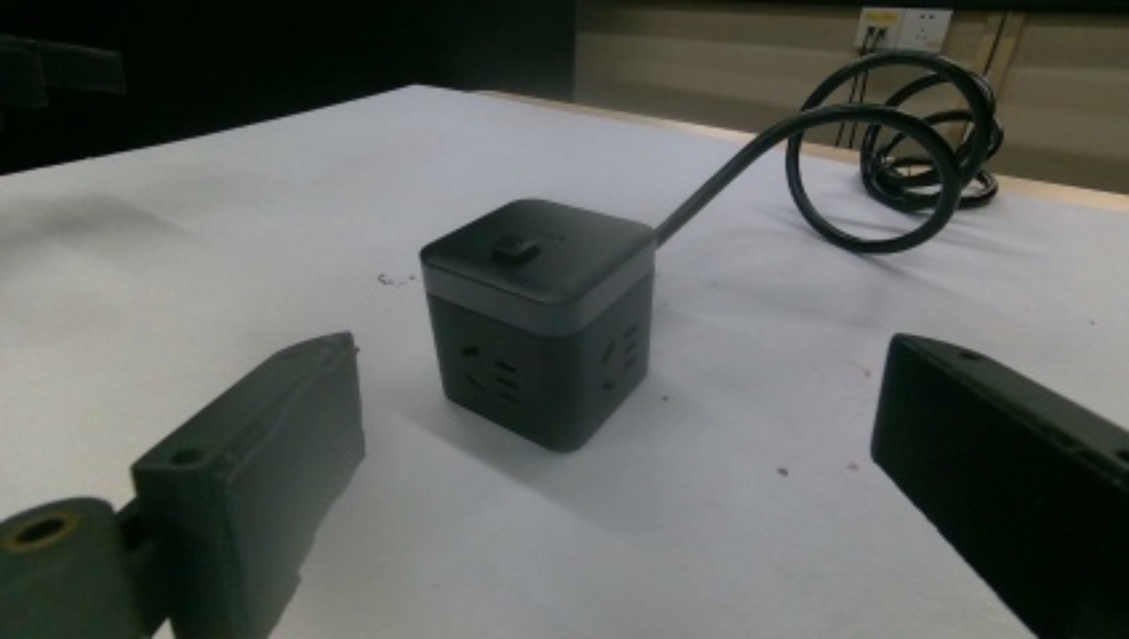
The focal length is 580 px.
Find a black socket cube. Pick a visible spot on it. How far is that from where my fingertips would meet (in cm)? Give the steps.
Where the fingertips would meet: pixel (608, 363), depth ≈ 11.2 cm
Black socket cube: pixel (541, 320), depth ≈ 15.7 cm
Ahead = object depth - fingertip depth = 15.7 - 11.2 = 4.5 cm
Right of the fingertips ≈ -1.5 cm
Down from the fingertips ≈ -0.8 cm
Total distance = sqrt(ahead^2 + right^2 + down^2) = sqrt(4.5^2 + (-1.5)^2 + (-0.8)^2) = 4.8 cm
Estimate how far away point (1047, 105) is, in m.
1.123
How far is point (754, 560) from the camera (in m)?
0.151
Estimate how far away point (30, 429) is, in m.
0.200
